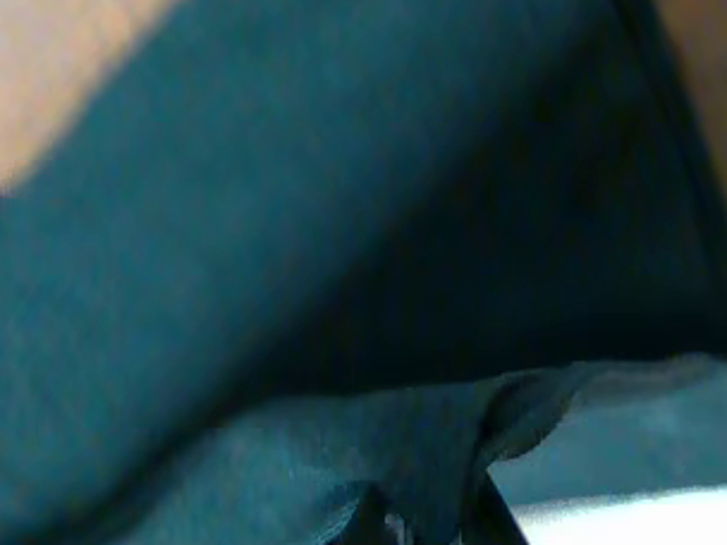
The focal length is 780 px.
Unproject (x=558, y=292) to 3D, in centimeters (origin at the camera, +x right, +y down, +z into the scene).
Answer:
(5.3, 0.5, 20.5)

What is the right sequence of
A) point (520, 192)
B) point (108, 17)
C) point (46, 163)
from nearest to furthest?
point (520, 192) < point (108, 17) < point (46, 163)

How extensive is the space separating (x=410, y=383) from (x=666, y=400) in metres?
0.076

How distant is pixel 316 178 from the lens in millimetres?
240

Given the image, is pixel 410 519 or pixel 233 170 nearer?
pixel 410 519

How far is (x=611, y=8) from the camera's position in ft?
0.594

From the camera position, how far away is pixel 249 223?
0.259m

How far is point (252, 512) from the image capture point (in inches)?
10.82

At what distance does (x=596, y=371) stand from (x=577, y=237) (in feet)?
0.116

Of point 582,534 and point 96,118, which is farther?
point 96,118

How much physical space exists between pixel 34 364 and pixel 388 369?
7.10 inches

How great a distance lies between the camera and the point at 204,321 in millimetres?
281

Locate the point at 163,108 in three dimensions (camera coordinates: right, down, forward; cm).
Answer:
(-6.8, -5.7, 27.1)

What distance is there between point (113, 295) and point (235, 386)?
2.54 inches

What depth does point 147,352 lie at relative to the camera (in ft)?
0.990

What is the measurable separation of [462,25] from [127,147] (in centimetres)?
14.0

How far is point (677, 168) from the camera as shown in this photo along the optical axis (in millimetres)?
180

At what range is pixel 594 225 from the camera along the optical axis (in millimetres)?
196

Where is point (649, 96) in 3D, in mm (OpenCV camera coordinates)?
(69, -42, 181)

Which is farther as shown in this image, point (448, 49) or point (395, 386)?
point (395, 386)

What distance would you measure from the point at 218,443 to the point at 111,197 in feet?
0.324

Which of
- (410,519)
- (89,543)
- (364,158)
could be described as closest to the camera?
(410,519)

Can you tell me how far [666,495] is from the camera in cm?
19.8
